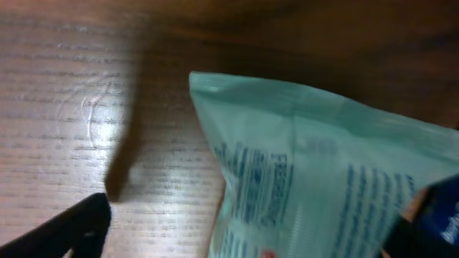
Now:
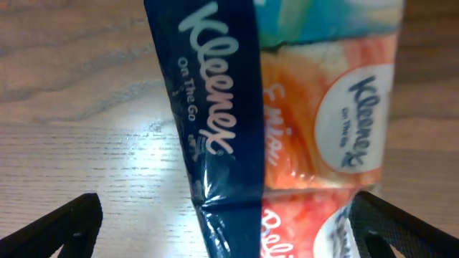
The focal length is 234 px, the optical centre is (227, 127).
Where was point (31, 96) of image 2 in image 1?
out of view
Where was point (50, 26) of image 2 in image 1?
out of view
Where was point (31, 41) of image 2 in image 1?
out of view
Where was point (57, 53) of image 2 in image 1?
out of view
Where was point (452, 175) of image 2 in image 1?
out of view
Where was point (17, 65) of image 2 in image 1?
out of view
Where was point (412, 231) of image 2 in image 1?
on the gripper
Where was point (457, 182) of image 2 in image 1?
out of view
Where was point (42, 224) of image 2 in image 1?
on the gripper
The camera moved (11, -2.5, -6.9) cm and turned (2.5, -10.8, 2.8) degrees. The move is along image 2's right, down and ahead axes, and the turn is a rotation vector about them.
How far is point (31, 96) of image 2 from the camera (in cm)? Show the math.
Same point in image 1: out of view, so can't triangulate
Depth by eye ≈ 14.4 cm
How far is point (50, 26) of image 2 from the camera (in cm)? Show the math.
Same point in image 1: out of view, so can't triangulate
Depth by eye ≈ 12.7 cm
